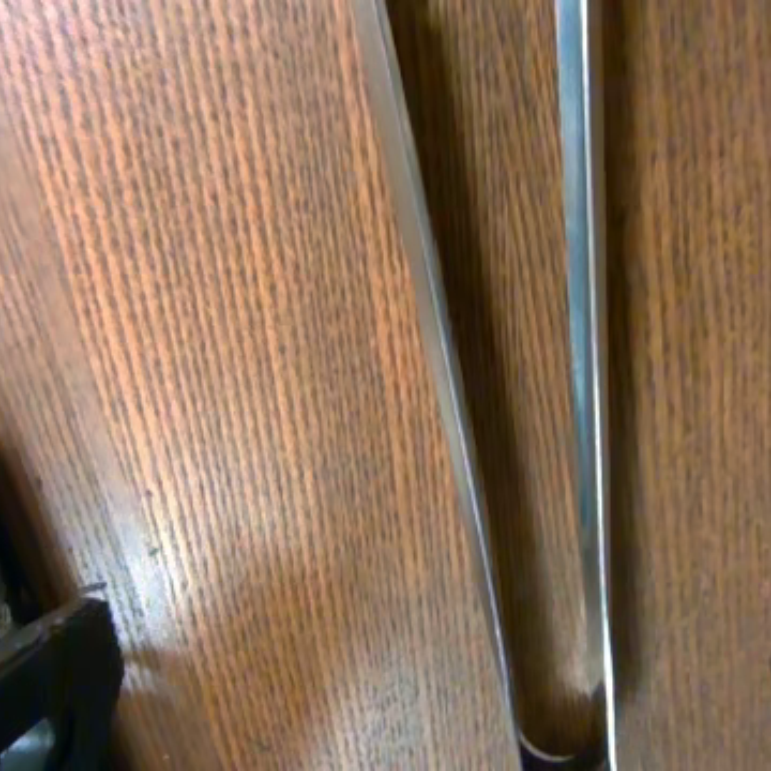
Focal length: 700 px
Measured at the fingertips, my distance to the thin metal utensil is seventy-nine millimetres.
